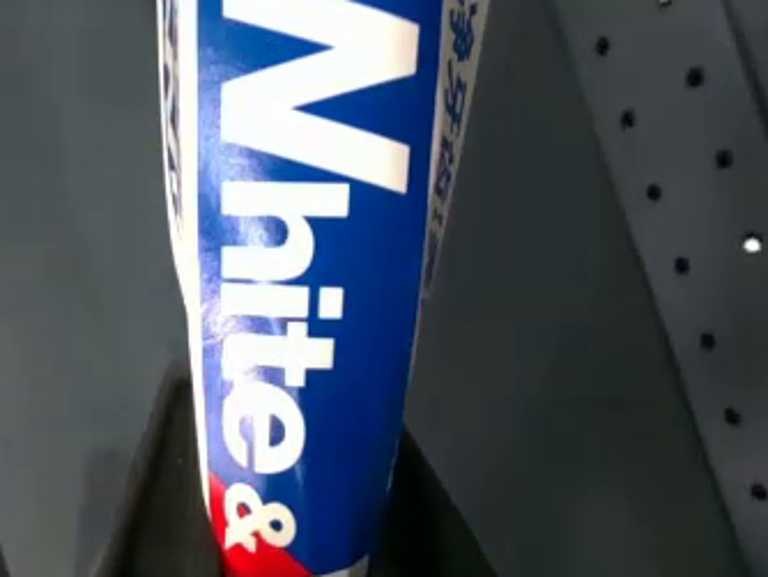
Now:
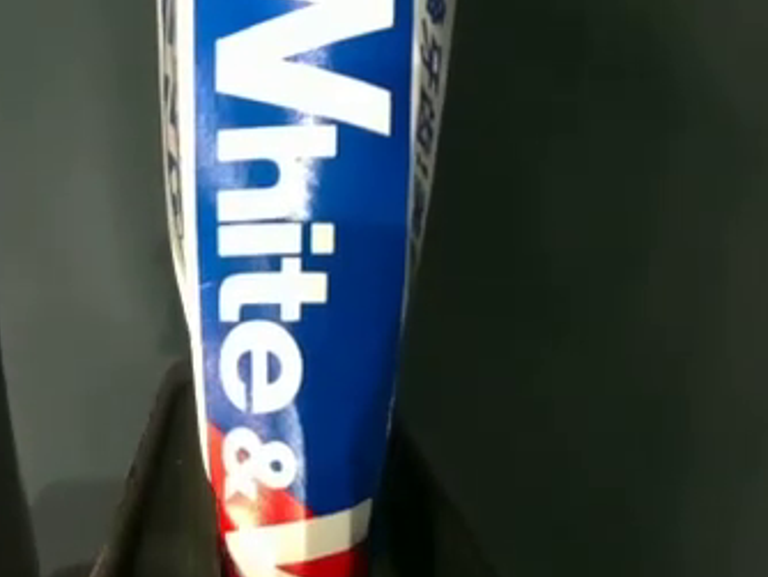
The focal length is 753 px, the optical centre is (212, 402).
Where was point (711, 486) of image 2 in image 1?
[495, 294]
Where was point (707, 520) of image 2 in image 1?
[496, 322]
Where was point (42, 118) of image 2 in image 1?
out of view
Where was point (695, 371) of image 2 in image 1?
[467, 207]
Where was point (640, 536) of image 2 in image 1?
[444, 341]
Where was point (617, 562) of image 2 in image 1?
[428, 363]
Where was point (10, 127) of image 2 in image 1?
out of view
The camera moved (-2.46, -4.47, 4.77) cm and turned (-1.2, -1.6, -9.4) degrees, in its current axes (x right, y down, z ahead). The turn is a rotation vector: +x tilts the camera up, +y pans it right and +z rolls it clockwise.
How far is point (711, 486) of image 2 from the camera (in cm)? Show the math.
Match in image 1: (495, 294)
Lens distortion: small
Corrected for the turn = (495, 294) rotated by (1.2, 1.6, 9.4) degrees = (535, 327)
Parallax in x = 535 - 711 = -176 px
Pixels from centre = 535 - 212 = 323 px
Depth = (focal length × move right - pixels from centre × move ahead) / parallax = (753 × (-2.46) - 323 × 4.77) / (-176) = (-1852.38 - 1540.71) / (-176) = -3393.09 / (-176) = 19.3 cm
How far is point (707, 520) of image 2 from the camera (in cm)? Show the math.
Match in image 1: (496, 322)
Lens distortion: small
Corrected for the turn = (496, 322) rotated by (1.2, 1.6, 9.4) degrees = (531, 355)
Parallax in x = 531 - 707 = -176 px
Pixels from centre = 531 - 212 = 319 px
Depth = (focal length × move right - pixels from centre × move ahead) / parallax = (753 × (-2.46) - 319 × 4.77) / (-176) = (-1852.38 - 1521.63) / (-176) = -3374.01 / (-176) = 19.2 cm
